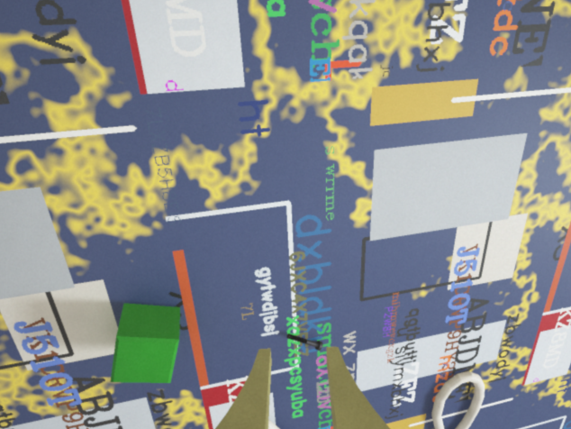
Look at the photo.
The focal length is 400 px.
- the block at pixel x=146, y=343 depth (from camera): 19 centimeters
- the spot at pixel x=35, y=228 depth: 18 centimeters
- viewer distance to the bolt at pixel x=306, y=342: 24 centimeters
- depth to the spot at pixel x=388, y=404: 29 centimeters
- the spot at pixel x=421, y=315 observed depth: 26 centimeters
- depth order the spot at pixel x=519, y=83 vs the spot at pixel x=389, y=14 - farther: the spot at pixel x=519, y=83
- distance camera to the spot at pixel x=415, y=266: 24 centimeters
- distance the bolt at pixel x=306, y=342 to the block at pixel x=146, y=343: 10 centimeters
